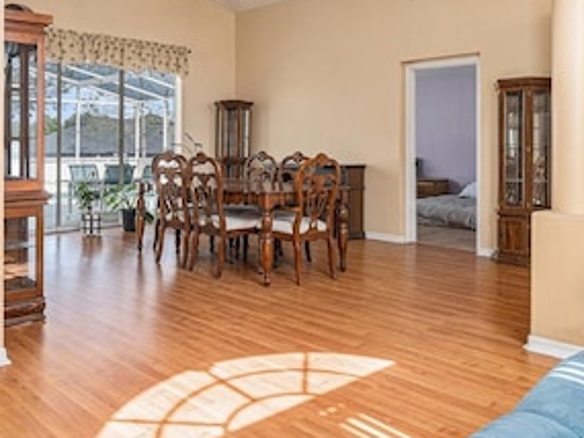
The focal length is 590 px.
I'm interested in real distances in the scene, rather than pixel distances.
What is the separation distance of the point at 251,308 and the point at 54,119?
4385mm

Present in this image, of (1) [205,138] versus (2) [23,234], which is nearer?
(2) [23,234]

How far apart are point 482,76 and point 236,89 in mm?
3748

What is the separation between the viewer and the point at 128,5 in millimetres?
7344

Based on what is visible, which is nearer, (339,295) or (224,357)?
(224,357)

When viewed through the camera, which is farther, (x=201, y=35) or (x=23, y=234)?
(x=201, y=35)

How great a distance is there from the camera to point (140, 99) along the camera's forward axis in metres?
7.83

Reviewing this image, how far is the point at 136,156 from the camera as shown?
311 inches

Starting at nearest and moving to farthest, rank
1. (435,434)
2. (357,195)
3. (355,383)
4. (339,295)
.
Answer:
(435,434)
(355,383)
(339,295)
(357,195)

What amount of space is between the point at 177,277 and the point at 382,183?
3.06 meters

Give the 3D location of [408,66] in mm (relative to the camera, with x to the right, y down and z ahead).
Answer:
(1342, -1795, 6826)

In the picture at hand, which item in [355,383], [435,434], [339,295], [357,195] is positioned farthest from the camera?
[357,195]

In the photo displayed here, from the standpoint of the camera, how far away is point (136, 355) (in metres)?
3.25

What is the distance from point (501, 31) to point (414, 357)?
4031mm

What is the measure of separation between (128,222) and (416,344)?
16.1 ft

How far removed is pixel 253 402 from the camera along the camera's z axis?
2.74m

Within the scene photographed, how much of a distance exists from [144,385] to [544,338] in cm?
215

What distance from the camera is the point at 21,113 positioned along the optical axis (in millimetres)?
3599

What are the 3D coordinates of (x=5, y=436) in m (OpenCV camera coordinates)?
(-1.12, 0.83, 2.35)

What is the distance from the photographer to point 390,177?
7.02 metres

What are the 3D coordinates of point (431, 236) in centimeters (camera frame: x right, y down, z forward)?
(170, 17, 756)

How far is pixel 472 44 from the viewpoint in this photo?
20.4 feet

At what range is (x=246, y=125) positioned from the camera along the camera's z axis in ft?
27.5
